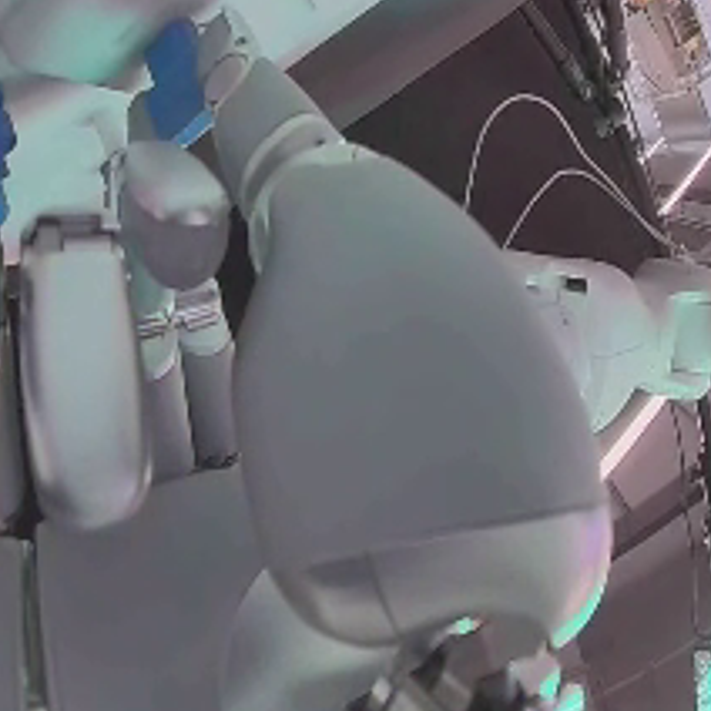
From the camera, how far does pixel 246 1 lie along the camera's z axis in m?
0.125

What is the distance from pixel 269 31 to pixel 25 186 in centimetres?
12.0

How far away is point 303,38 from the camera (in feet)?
0.621

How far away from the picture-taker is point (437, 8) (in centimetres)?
28.9

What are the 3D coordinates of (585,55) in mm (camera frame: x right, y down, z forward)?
(388, -354, 614)

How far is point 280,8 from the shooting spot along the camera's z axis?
0.480 ft

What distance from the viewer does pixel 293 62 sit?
0.216 metres

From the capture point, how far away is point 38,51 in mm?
79

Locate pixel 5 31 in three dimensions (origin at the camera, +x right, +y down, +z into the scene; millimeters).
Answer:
(-80, -56, 70)

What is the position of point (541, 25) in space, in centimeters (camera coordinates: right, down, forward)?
(29.7, -37.1, 57.3)

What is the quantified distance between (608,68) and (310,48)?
571 millimetres

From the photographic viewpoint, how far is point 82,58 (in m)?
0.093

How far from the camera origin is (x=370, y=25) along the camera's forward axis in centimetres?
23.8

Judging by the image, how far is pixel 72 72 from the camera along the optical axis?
9.5cm
